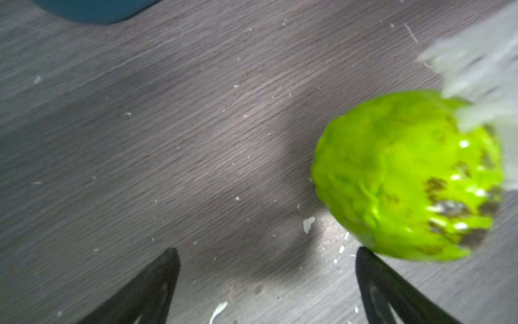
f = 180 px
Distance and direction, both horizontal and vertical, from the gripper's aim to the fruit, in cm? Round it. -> Right 5 centimeters and up 6 centimeters
